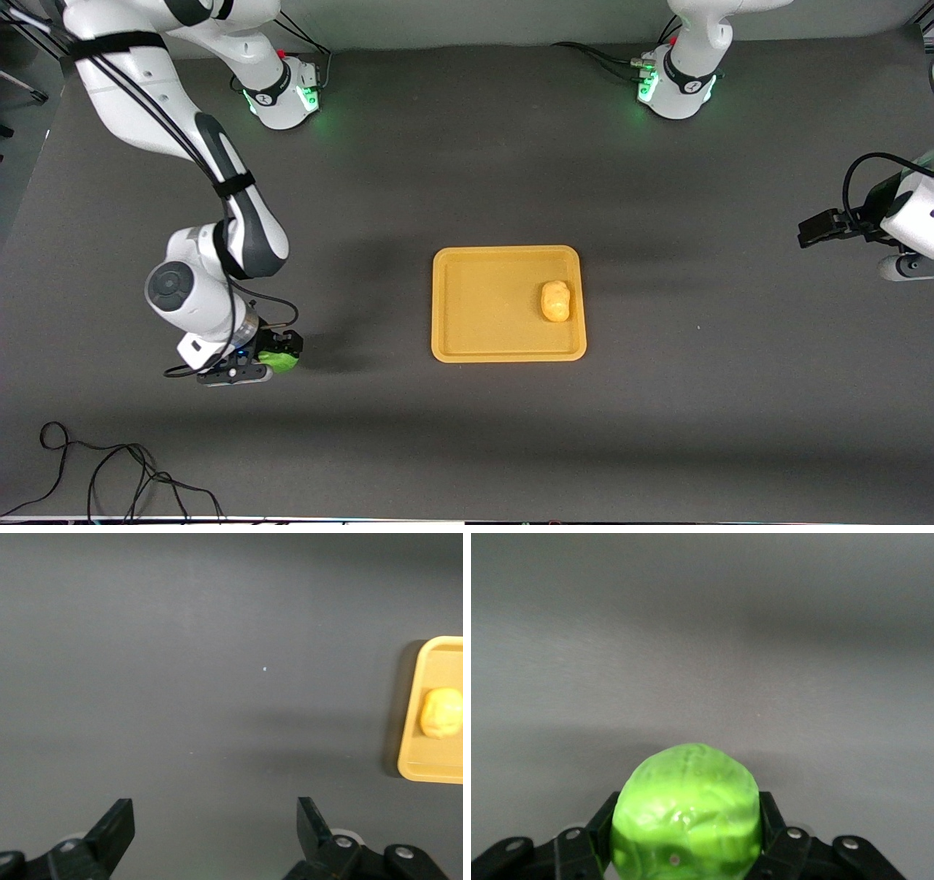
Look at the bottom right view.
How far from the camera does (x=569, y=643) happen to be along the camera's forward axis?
9.27 inches

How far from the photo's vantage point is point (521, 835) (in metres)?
0.241

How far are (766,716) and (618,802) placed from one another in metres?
0.147

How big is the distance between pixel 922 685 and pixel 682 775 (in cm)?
22.8

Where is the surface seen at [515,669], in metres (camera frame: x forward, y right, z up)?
(0.237, -0.161, 0.033)

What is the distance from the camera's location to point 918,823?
235mm

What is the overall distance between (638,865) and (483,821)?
21.5cm

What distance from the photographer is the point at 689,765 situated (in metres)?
0.124

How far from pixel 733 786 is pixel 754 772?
0.397ft

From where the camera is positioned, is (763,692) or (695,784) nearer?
(695,784)

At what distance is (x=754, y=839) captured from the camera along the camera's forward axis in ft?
0.381

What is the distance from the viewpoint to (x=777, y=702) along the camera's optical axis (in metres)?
0.234

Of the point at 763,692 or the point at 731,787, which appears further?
the point at 763,692

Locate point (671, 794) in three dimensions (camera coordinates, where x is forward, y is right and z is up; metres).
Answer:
(0.112, -0.013, -0.035)

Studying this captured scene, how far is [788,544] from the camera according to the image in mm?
231

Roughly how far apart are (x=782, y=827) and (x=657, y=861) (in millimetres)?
53

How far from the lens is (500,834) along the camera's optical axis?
24.1 cm

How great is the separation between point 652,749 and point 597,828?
4.60 inches

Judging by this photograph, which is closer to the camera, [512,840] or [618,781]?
[512,840]

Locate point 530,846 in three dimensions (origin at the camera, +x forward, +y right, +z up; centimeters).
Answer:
(10.9, -6.9, -5.5)

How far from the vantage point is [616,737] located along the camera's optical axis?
0.777ft
